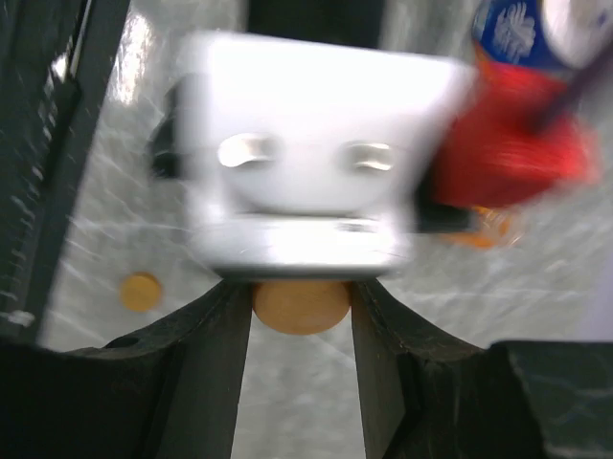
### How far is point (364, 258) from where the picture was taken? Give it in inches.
2.6 in

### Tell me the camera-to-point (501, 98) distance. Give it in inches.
2.0 in

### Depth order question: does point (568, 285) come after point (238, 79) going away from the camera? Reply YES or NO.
YES

